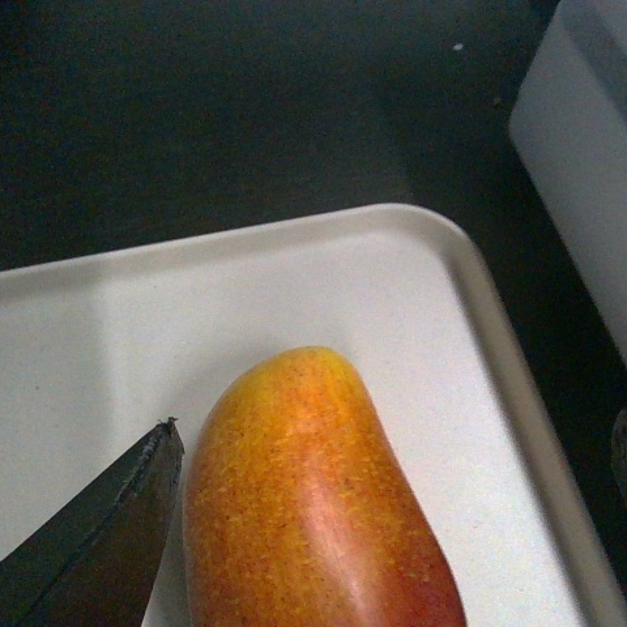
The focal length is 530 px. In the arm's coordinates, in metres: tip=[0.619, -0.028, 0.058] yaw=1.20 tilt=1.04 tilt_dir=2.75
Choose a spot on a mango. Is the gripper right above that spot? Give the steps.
Mango: at (308, 532)
Spot straight below the gripper: (382, 474)
Offset right in the image ≈ -0.016 m
Offset up in the image ≈ -0.013 m
Image right, in the arm's axes = (cos(yaw), sin(yaw)) = (cos(1.20), sin(1.20)) = (0.362, 0.932)
Image up, in the arm's axes = (-sin(yaw), cos(yaw)) = (-0.932, 0.362)
Move = offset right · image right + offset up · image up = -0.016 · (0.362, 0.932) + (-0.013) · (-0.932, 0.362) = (0.006, -0.020) m
Goal = tip + move = (0.619, -0.028) + (0.006, -0.020) = (0.625, -0.048) m
Distance to move = √(0.006² + (-0.020)²) = 0.021 m
Lined up (within 0.02 m)? 0.021 ≥ 0.02, so no
